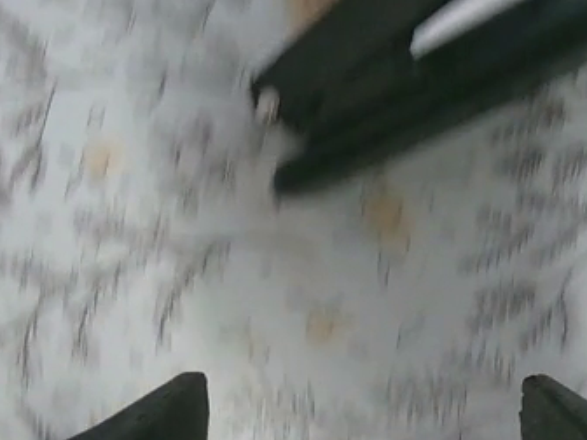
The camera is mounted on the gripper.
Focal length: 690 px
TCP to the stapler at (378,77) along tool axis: 7.6cm
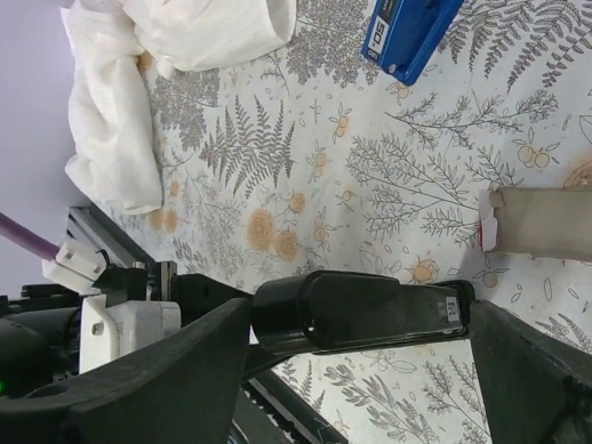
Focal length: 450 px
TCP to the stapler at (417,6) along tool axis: 20.7cm
